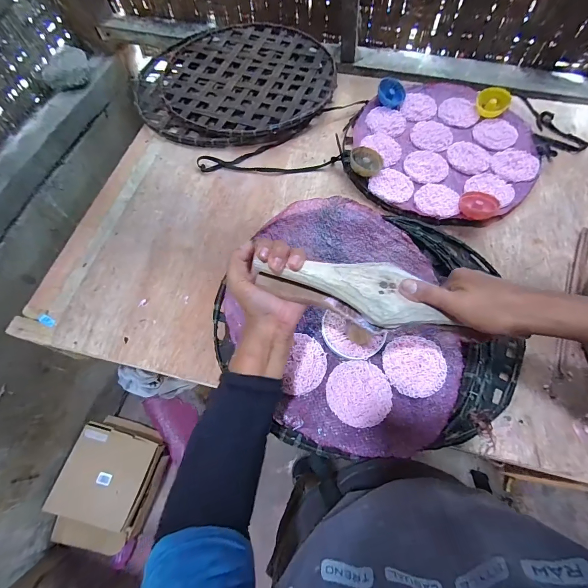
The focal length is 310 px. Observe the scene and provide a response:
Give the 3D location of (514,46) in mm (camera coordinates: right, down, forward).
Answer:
(498, -558, 705)

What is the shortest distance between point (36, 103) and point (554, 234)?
1.150m

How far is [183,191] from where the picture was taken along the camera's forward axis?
0.566 metres

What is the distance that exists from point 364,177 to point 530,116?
0.394 metres

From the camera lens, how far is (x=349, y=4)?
2.117 feet

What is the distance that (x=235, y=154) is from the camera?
605mm

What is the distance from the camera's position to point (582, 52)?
26.58 inches

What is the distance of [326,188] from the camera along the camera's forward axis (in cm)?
57.6

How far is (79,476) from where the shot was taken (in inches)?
39.40

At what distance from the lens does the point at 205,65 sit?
2.248 feet

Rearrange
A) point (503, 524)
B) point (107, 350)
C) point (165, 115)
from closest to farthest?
1. point (503, 524)
2. point (107, 350)
3. point (165, 115)

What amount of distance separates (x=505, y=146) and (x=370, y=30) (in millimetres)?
438

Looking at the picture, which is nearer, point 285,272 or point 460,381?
point 285,272

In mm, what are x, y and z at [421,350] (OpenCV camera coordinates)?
(171, 76, 418)

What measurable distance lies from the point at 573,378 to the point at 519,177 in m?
0.347

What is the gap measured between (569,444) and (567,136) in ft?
1.887

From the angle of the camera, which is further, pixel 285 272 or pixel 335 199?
pixel 335 199

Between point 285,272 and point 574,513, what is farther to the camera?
point 574,513

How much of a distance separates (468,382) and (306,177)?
430 millimetres

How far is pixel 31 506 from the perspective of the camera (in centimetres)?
91.4

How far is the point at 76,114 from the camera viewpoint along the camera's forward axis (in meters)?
0.766

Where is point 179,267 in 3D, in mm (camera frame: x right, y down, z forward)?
(-186, -42, 507)

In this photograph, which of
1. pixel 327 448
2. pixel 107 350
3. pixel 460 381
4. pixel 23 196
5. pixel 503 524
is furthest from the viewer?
pixel 23 196
